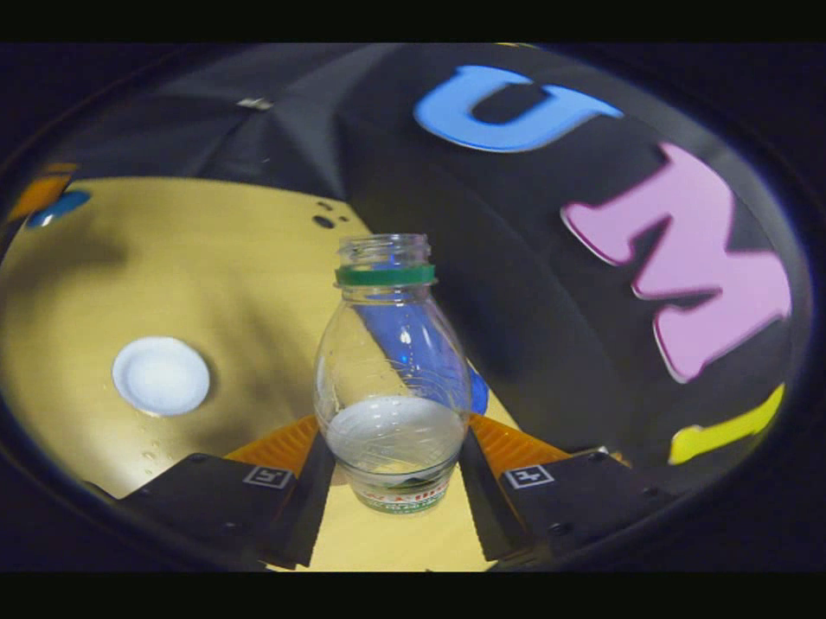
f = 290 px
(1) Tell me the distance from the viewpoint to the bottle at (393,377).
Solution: Approximately 9.1 cm.
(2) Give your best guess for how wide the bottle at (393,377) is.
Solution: 5.5 cm
